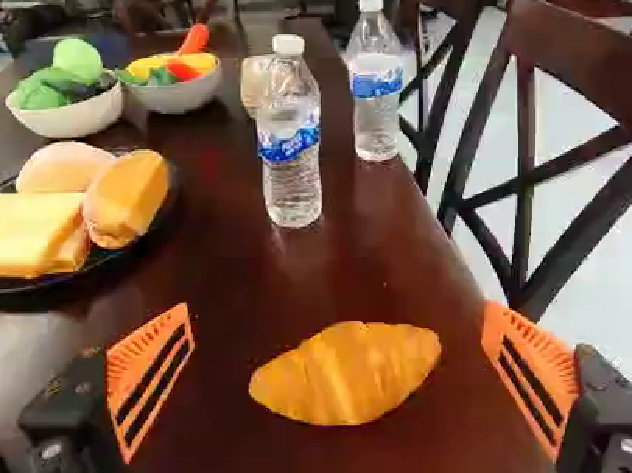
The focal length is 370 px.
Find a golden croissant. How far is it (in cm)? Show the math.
Location: (347, 375)
Edge pixels: (274, 411), (433, 332)
Apparent size = √((433 − 274)² + (411 − 332)²) = 178 px
Physical size ≈ 13.0 cm
Distance from the camera = focal length × physical size ÷ apparent size = 370 × 13.0 ÷ 178 = 27.0 cm
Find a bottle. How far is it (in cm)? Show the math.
Location: (288, 106)
Edge pixels: (287, 34), (290, 226)
Apparent size = √((290 − 287)² + (226 − 34)²) = 192 px
Physical size ≈ 19.2 cm
Distance from the camera = focal length × physical size ÷ apparent size = 370 × 19.2 ÷ 192 = 37.0 cm
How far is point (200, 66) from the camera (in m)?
0.658
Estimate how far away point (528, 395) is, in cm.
14.3
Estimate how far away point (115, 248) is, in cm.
38.9
